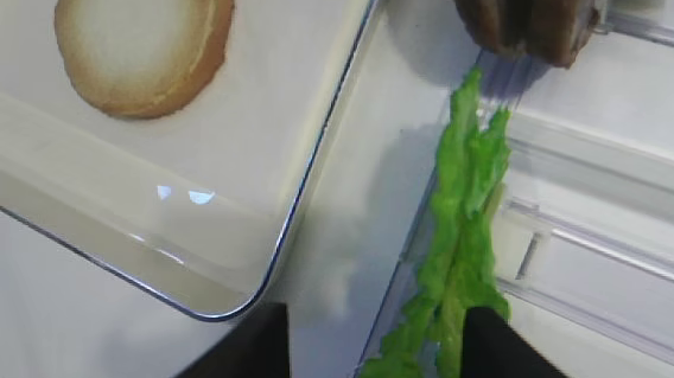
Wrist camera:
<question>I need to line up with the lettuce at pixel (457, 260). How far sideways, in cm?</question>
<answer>1.9cm right</answer>
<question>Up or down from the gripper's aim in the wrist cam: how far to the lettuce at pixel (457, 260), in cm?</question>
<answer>0.4cm up</answer>
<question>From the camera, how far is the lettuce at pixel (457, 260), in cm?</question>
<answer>14.7cm</answer>
